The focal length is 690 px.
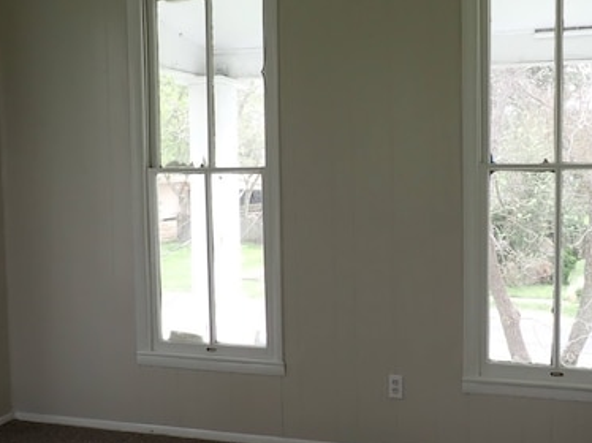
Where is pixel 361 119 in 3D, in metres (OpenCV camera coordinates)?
(0.31, -0.48, 3.22)

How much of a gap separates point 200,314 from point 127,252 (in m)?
0.50

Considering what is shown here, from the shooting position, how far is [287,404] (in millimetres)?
3496

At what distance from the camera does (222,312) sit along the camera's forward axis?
3.64 meters

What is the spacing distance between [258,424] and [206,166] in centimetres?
133

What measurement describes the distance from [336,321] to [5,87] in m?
2.22

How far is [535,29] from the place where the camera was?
9.61 feet

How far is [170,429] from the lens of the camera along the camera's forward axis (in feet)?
12.3

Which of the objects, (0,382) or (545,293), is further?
(0,382)

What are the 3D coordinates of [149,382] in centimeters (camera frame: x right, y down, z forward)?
(-76, 85, 379)

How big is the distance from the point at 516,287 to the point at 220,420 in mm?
1665

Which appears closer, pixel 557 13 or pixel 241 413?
pixel 557 13

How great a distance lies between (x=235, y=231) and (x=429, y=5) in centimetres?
146

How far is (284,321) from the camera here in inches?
136

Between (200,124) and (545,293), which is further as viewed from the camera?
(200,124)

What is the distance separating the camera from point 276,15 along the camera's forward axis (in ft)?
10.9

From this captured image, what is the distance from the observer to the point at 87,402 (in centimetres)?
394

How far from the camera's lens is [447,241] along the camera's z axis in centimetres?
312

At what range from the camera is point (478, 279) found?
10.2 ft

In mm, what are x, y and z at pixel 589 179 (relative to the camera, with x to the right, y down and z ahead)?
(1279, -182, 2898)

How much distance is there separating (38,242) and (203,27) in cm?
149
